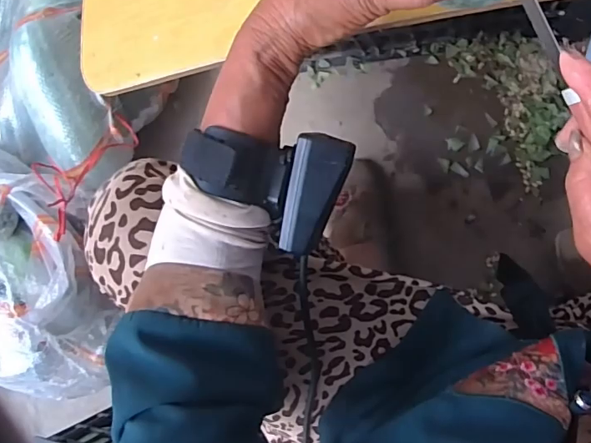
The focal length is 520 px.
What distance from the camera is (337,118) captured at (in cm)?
68.3

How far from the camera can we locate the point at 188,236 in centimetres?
28.0

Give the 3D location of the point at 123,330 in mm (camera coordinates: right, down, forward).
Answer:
(-100, 62, 275)

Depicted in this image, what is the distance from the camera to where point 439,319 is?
37.6 cm

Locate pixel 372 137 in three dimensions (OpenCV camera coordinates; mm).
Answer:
(102, -111, 669)

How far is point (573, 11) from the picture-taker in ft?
1.63

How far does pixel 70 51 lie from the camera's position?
0.56m

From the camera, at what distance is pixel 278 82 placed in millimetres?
278

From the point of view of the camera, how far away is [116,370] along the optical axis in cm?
26.5

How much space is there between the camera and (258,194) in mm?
292

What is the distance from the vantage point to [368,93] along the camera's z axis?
2.204ft
